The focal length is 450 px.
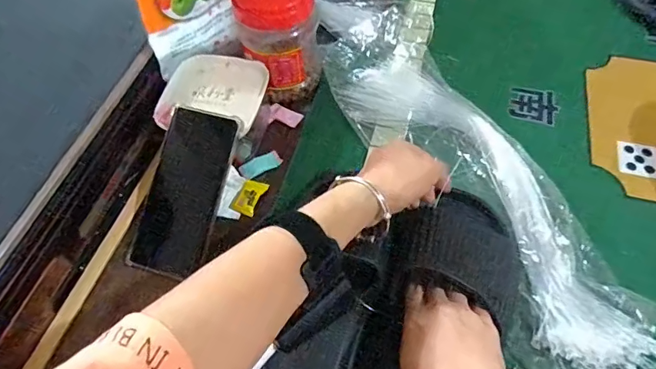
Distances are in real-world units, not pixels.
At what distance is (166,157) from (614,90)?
1.725 ft

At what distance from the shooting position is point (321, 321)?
0.333 meters

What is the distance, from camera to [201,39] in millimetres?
500

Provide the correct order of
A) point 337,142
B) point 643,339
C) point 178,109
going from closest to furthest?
point 643,339 < point 178,109 < point 337,142

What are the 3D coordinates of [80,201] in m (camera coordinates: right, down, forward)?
(-0.233, 0.015, 0.423)

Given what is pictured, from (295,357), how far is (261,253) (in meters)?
0.153

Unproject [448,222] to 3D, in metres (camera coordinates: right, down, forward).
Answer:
(0.119, 0.037, 0.443)

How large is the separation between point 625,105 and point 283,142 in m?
0.409

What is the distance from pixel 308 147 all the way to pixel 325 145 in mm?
21

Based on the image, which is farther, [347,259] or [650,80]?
[650,80]

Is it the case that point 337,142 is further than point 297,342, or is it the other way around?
point 337,142

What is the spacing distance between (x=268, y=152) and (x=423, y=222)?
196 millimetres

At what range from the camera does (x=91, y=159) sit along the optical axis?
428 millimetres

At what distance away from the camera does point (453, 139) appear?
1.621 ft

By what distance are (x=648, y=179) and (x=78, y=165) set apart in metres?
0.581

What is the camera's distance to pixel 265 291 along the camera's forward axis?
269 mm

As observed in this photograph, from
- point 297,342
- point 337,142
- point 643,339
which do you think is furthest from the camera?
point 337,142

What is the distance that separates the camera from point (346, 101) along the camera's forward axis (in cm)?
54.4

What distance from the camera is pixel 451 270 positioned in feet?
1.387

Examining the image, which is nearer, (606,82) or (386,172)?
(386,172)

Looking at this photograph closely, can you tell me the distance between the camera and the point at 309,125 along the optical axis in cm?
53.3

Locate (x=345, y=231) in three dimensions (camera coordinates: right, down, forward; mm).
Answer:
(13, 33, 319)

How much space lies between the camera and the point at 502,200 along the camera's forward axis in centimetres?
45.8
